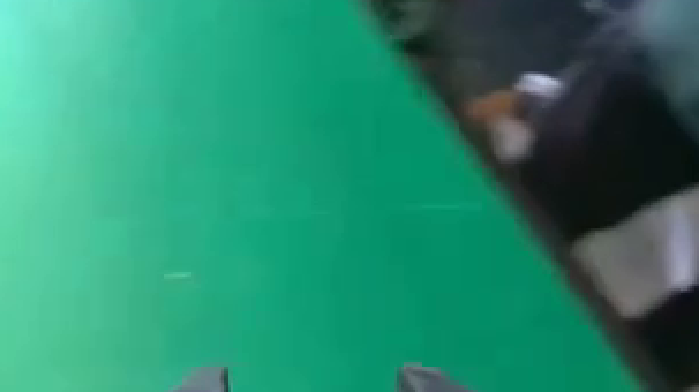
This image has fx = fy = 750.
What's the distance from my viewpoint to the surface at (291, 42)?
47.2 cm

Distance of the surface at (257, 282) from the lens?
36.2 cm

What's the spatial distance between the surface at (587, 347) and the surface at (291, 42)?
24.5 cm

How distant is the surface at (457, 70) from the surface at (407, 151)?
7.0 cm

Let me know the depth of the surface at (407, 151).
44.0 cm

